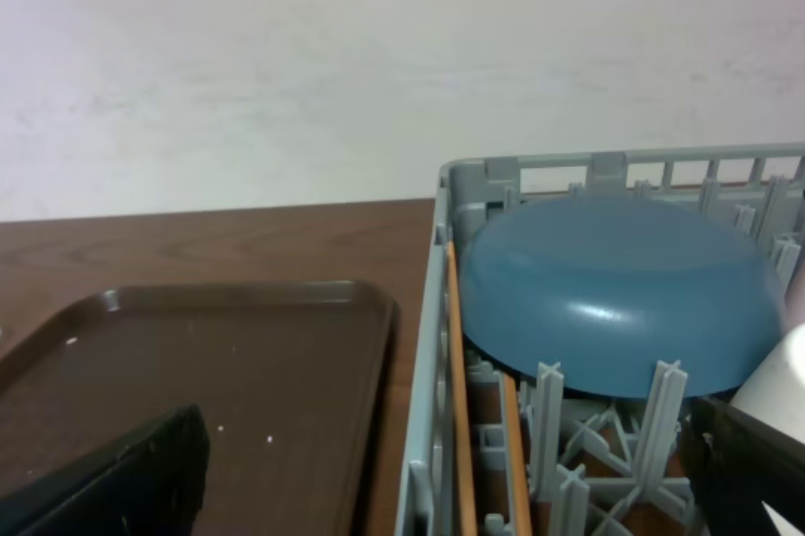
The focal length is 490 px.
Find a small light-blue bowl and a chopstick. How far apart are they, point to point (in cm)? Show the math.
Small light-blue bowl: pixel (614, 285), depth ≈ 24.1 cm
Chopstick: pixel (459, 386), depth ≈ 25.0 cm
Offset across the image ≈ 9.3 cm
Depth offset = 25.0 - 24.1 = 0.9 cm
Straight-line distance = √(offset across the image² + depth offset²) = √(9.3² + 0.9²) = 9.3 cm
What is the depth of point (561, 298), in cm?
24.5
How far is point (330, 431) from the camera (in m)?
0.307
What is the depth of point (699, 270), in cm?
24.7
